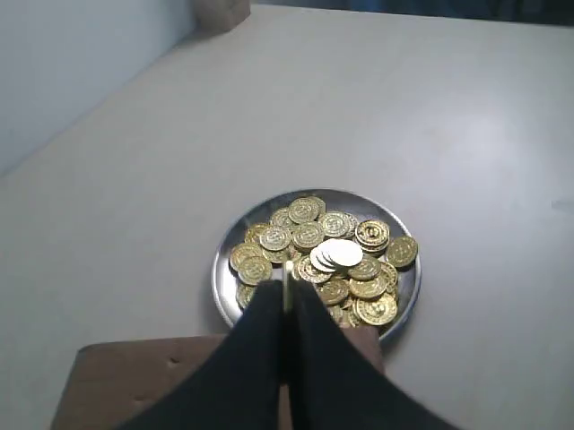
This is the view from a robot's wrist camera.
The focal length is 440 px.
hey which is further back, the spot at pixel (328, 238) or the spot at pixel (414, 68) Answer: spot at pixel (414, 68)
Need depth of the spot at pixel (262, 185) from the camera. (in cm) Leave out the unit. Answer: 54.3
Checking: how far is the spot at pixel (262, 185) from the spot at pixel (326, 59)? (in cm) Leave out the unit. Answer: 31.5
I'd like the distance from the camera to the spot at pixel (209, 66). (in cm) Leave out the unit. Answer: 78.2
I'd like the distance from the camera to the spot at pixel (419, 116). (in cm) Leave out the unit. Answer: 60.4
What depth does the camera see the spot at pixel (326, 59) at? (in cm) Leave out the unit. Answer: 74.9
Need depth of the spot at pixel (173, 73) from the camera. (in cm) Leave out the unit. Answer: 78.2
